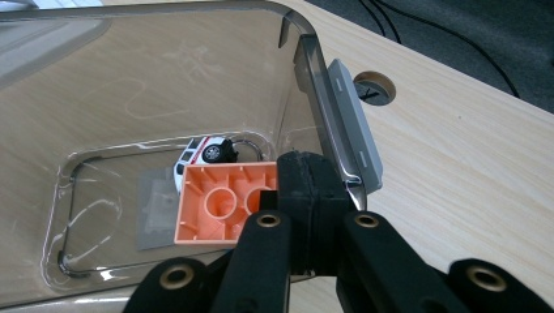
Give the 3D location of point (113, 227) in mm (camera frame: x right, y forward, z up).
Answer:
(-137, 236, -60)

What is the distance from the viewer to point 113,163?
26.1 cm

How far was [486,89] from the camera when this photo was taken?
0.33 metres

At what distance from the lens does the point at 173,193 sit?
24.9 cm

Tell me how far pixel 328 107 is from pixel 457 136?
0.739 ft

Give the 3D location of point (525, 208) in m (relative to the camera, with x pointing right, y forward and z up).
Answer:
(0.237, 0.268, -0.049)

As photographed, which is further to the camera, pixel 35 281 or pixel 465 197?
pixel 465 197

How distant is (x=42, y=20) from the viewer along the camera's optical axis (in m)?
0.16

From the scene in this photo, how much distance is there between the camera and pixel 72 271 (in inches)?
8.65

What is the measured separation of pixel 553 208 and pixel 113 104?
0.41 metres

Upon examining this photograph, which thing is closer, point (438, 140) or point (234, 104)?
point (234, 104)

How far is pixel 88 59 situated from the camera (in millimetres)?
190

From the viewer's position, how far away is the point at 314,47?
16.4 cm

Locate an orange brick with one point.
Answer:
[225, 202]

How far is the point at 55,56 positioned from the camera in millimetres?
183

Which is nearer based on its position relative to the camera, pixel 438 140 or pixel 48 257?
pixel 48 257

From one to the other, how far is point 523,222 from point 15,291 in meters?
0.43

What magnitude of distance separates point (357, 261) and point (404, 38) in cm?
145.4
